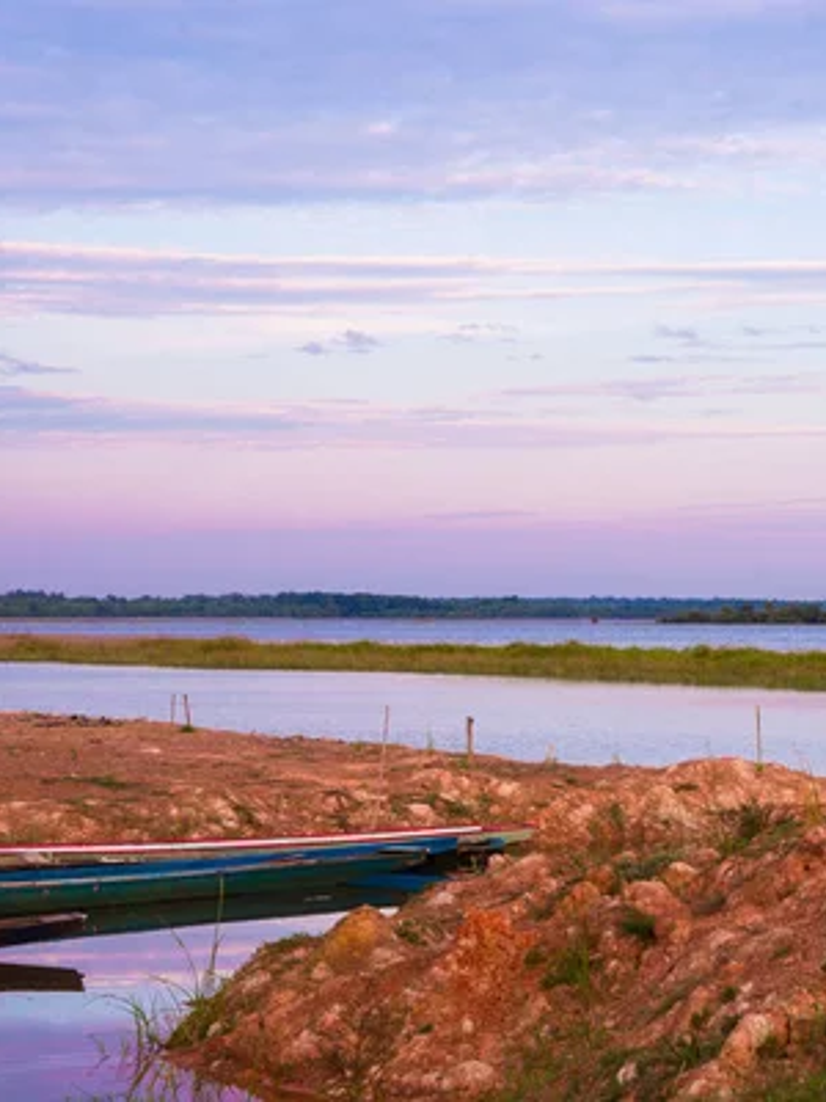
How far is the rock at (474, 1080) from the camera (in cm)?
969.1
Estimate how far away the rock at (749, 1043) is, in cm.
816.4
